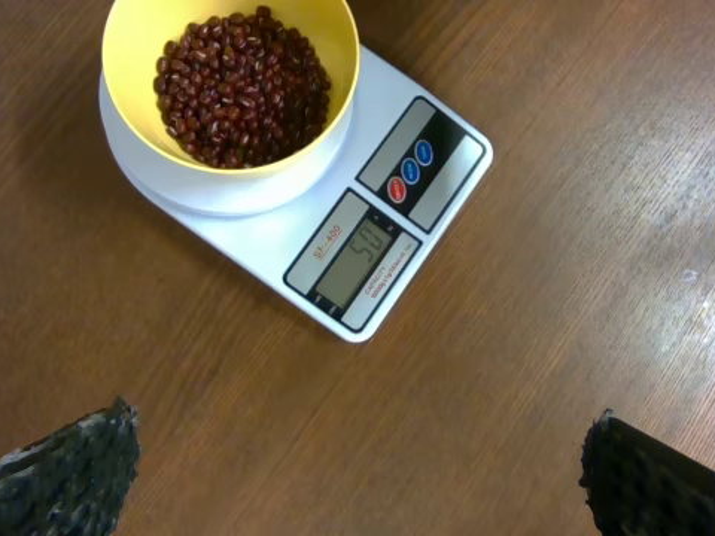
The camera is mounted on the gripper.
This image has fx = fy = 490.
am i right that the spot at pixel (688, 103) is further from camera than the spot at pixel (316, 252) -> Yes
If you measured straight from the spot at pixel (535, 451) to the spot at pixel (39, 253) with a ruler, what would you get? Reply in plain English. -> Straight line: 0.326 m.
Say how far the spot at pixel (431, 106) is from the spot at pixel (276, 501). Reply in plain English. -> Roughly 0.254 m in a straight line.
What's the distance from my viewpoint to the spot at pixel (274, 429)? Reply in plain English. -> About 0.288 m from the camera.
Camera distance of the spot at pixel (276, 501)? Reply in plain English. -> Depth: 0.283 m.
